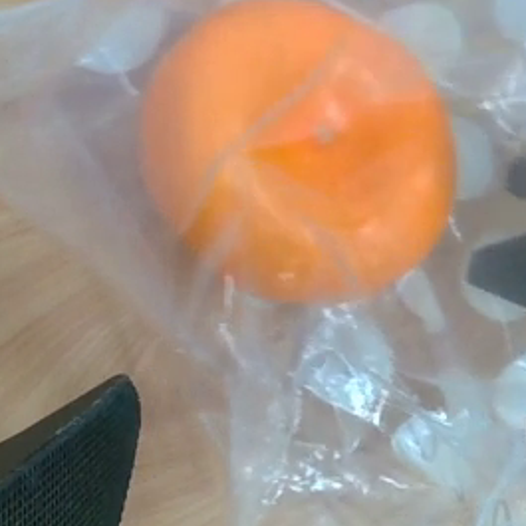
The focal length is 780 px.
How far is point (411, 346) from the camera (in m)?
0.256
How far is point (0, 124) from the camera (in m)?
0.209
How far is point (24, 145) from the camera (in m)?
0.211
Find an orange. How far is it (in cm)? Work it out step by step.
Position in the image: (296, 137)
Edges: (297, 0), (297, 302)
Span in the image = 302 - 0 = 302 px
Actual span ~ 8.5 cm
Depth = focal length * actual span / span in the image = 780 * 8.5 / 302 = 22.0 cm
